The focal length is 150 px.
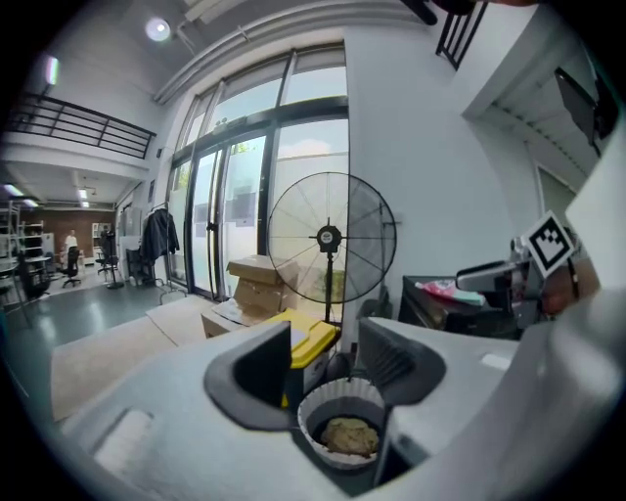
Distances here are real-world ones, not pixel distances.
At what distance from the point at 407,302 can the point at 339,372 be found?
74.8 cm

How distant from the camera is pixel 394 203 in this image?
40.15 inches

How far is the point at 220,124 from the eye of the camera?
1.60 m

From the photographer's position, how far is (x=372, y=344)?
0.302ft

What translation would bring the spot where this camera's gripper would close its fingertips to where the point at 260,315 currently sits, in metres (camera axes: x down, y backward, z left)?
(0.423, -0.847, 0.407)

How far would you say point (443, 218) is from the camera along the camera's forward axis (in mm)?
932

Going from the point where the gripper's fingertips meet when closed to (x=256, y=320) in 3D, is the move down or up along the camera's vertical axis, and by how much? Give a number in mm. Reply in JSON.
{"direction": "down", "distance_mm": 426}

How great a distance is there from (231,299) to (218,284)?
94.7cm

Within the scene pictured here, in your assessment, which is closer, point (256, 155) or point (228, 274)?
point (256, 155)

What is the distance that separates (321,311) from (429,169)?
1689 mm

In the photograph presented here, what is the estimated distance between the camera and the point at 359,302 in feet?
3.58

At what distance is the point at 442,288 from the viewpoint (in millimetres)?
459

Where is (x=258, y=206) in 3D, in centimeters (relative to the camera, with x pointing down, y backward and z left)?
(-47.2, -158.2, 66.2)

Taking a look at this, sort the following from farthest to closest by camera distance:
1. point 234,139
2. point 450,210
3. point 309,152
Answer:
point 234,139
point 309,152
point 450,210

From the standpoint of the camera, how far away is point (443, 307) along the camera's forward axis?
1.229ft

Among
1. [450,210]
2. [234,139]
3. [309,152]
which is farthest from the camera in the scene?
[234,139]

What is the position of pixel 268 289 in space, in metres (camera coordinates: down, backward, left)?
(0.322, -1.114, 0.383)

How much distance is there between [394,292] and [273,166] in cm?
177.5

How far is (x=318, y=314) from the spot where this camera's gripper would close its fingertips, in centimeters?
158.9

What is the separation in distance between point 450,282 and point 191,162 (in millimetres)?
3393

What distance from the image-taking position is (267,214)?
1.56 metres

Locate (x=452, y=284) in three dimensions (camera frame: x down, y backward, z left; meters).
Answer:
(0.139, -0.444, -0.522)

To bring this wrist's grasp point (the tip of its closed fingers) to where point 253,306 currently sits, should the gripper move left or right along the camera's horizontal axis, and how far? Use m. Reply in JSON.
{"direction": "left", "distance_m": 0.503}

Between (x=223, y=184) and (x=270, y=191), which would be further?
(x=223, y=184)

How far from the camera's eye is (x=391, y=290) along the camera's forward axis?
1.06 m

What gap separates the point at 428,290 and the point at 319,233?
0.62 meters

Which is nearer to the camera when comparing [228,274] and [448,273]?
[448,273]
